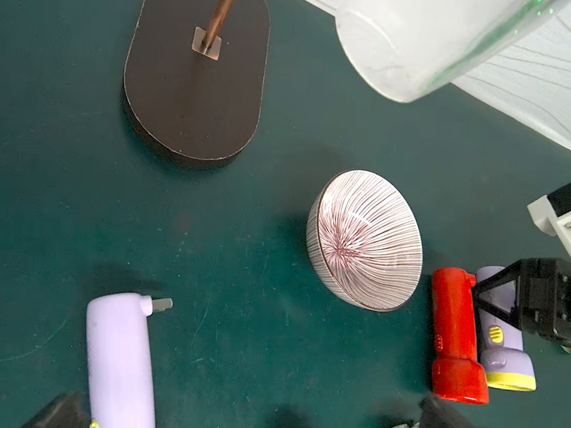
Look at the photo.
What's the approach-axis offset to the striped bowl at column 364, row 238 from the fingertips in centimetres? Roughly is fine. -> 23
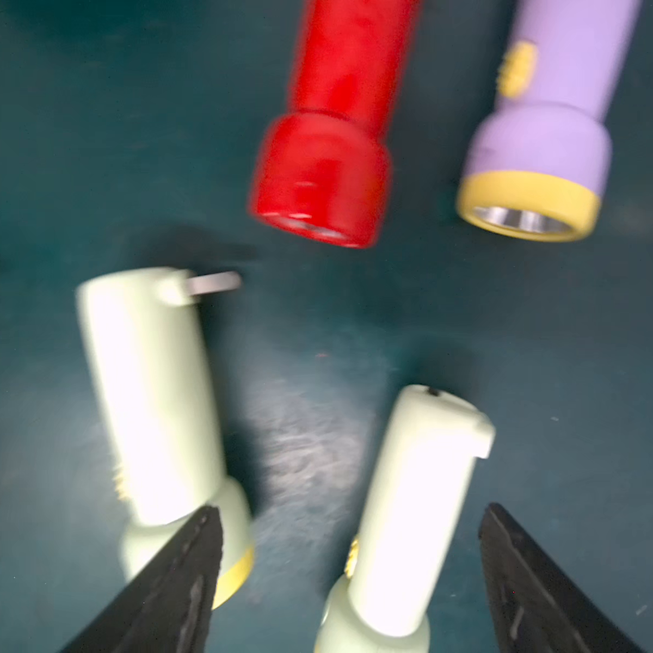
What's the approach-axis offset to the red flashlight at column 323, row 168 from the fingertips in centimetres? Roughly is fine. -> 6
